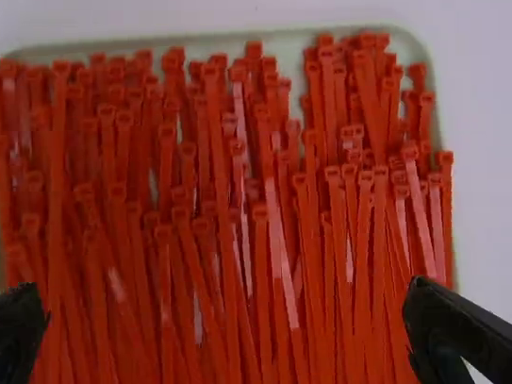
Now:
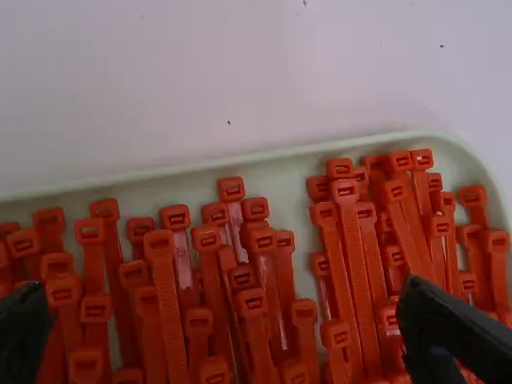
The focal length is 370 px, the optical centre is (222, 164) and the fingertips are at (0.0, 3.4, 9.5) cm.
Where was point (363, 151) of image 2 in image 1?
[343, 32]
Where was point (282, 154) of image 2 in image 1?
[288, 28]
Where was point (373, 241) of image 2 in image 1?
[342, 88]
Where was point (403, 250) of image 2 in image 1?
[360, 96]
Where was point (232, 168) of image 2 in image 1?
[256, 35]
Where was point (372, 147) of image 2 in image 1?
[350, 30]
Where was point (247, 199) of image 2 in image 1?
[264, 56]
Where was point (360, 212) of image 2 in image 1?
[335, 70]
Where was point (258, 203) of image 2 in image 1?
[271, 59]
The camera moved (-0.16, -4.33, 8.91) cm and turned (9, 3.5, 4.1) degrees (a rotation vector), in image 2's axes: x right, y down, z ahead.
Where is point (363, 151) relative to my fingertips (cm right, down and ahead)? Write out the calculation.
Same point in image 1: (343, 32)
Lens distortion: small
Corrected for the turn = (343, 32) rotated by (-9, -3.5, -4.1) degrees = (307, 89)
Shift in y = 89 - 151 = -62 px
Pixels from centre = 89 - 164 = -75 px
Depth = (focal length * move down - pixels from centre * move ahead) / shift = (370 * (-4.33) - (-75) * 8.91) / (-62) = (-1602.1 - (-668.25)) / (-62) = -933.85 / (-62) = 15.1 cm
Right of the camera = (x - centre x) * depth / focal length = (363 - 222) * 15.1 / 370 = 5.8 cm
Down from the camera = (y - centre y) * depth / focal length = (151 - 164) * 15.1 / 370 = -0.5 cm
Offset = (right, down, depth) - fingertips = (5.8, -0.5, 15.1) - (0.0, 3.4, 9.5) = (5.8, -3.9, 5.6) cm
Between the fingers? no
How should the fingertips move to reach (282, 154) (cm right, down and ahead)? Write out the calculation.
Same point in image 1: (288, 28)
Lens distortion: small
Corrected for the turn = (288, 28) rotated by (-9, -3.5, -4.1) degrees = (255, 88)
Shift in y = 88 - 154 = -66 px
Pixels from centre = 88 - 164 = -76 px
Depth = (focal length * move down - pixels from centre * move ahead) / shift = (370 * (-4.33) - (-76) * 8.91) / (-66) = (-1602.1 - (-677.16)) / (-66) = -924.94 / (-66) = 14.0 cm
Right of the camera = (x - centre x) * depth / focal length = (282 - 222) * 14.0 / 370 = 2.3 cm
Down from the camera = (y - centre y) * depth / focal length = (154 - 164) * 14.0 / 370 = -0.4 cm
Offset = (right, down, depth) - fingertips = (2.3, -0.4, 14.0) - (0.0, 3.4, 9.5) = (2.3, -3.8, 4.5) cm
Between the fingers? no
